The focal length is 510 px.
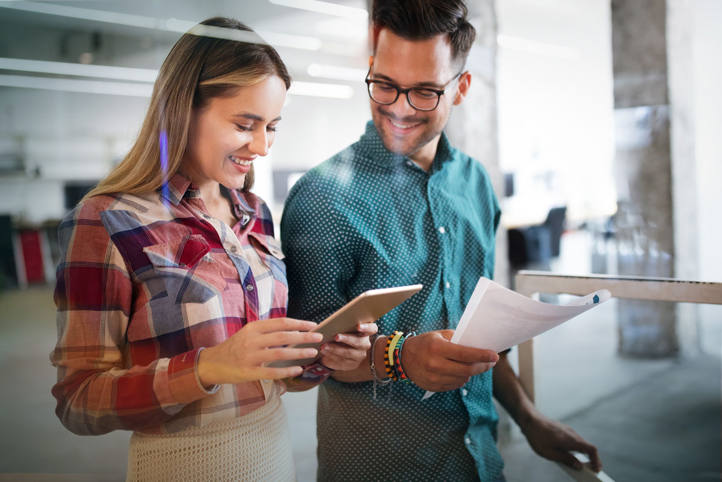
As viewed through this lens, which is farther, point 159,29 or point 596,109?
point 596,109

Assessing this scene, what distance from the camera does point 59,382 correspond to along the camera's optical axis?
2.33 ft

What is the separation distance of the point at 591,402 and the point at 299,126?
2.23 meters

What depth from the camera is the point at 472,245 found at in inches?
47.6

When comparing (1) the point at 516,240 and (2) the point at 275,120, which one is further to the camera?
(1) the point at 516,240

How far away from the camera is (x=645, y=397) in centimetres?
251

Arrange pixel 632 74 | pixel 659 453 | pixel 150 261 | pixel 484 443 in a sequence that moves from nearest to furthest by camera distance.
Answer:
pixel 150 261 → pixel 484 443 → pixel 659 453 → pixel 632 74

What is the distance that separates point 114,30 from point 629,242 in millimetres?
2825

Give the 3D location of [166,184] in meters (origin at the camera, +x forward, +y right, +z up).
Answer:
(0.77, -0.29, 0.08)

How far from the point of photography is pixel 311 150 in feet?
3.36

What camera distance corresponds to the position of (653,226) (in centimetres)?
286

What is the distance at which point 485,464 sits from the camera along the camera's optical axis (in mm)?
1147

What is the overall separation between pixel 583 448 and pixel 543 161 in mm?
2508

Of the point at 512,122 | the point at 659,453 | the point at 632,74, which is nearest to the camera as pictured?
the point at 659,453

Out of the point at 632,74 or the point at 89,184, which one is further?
the point at 632,74

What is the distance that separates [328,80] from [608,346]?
2.69 m

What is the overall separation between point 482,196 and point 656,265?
190cm

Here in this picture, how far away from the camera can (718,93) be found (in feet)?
8.29

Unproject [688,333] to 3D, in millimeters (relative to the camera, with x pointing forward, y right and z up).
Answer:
(2756, 1760, -497)

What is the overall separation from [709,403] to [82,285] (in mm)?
2640

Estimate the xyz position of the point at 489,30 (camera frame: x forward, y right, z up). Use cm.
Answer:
(198, 50, 81)

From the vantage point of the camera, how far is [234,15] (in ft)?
2.72

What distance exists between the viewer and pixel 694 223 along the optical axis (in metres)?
2.77
